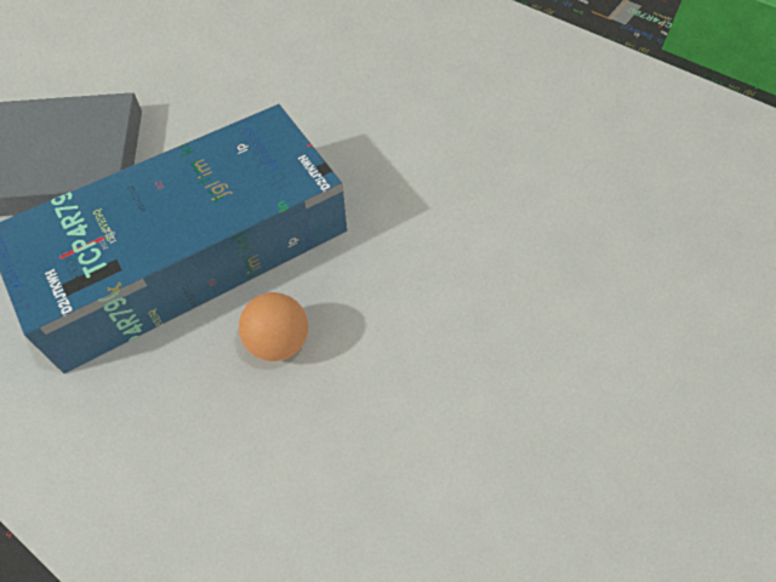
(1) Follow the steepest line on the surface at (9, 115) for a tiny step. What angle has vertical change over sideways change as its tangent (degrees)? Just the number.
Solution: 0
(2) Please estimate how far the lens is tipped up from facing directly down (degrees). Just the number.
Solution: 32
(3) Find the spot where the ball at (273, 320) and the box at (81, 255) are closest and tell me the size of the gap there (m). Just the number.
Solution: 0.032
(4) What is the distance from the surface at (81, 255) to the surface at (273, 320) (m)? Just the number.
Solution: 0.125
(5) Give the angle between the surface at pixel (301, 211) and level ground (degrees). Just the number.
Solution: 90
